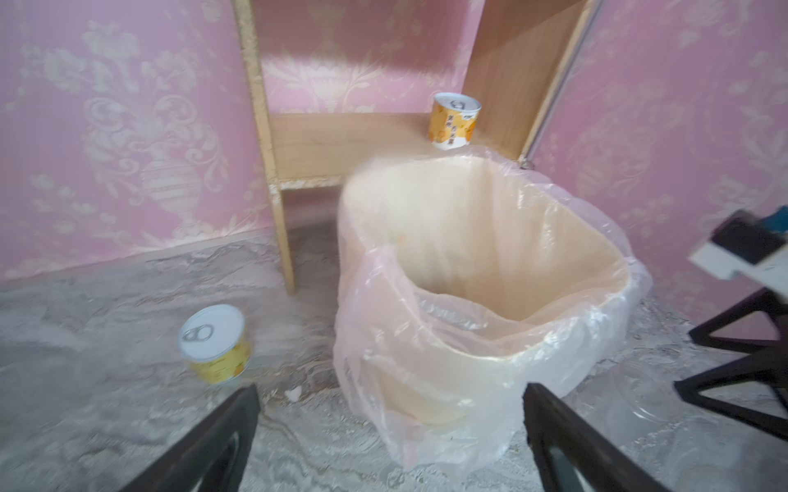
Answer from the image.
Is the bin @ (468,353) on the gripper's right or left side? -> right
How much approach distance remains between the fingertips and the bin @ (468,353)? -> 4.7cm
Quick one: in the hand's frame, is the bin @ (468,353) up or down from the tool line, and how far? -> 3.2cm down
